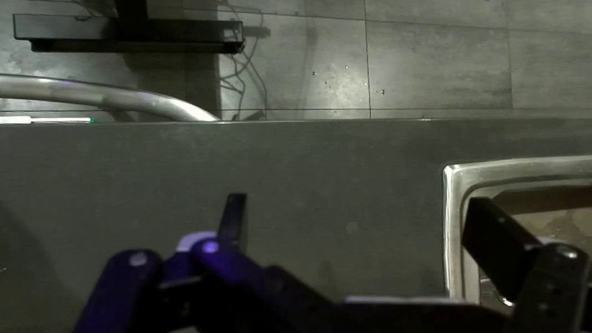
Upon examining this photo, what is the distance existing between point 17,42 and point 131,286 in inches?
48.48

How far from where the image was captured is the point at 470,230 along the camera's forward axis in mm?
159

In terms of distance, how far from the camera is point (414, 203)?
1.406ft

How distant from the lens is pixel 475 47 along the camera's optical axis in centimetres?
152.7

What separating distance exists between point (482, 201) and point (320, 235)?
253 mm

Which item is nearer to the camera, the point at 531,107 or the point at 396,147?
the point at 396,147

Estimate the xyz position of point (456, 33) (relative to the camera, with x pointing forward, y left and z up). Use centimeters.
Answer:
(150.1, -58.4, 48.5)

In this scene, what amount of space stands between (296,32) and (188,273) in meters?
1.276

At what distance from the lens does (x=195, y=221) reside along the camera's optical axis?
360 mm

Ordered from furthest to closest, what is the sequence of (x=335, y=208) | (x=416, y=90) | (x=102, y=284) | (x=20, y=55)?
(x=416, y=90) → (x=20, y=55) → (x=335, y=208) → (x=102, y=284)

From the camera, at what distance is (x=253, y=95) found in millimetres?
1260

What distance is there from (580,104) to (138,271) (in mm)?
2002

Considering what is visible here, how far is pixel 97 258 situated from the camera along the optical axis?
1.100 feet

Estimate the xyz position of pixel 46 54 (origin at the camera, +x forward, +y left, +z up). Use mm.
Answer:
(1074, 669, 302)

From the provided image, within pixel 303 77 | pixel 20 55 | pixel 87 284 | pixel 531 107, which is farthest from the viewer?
pixel 531 107

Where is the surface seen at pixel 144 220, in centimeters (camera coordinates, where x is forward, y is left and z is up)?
(34.8, 13.1, -4.7)

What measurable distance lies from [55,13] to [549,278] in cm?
128.1

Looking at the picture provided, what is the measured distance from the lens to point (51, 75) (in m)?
1.082

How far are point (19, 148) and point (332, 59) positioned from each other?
1129 millimetres

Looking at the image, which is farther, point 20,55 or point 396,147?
point 20,55

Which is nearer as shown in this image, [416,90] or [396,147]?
[396,147]

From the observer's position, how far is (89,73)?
1.114 meters

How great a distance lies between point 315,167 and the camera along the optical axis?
397 mm
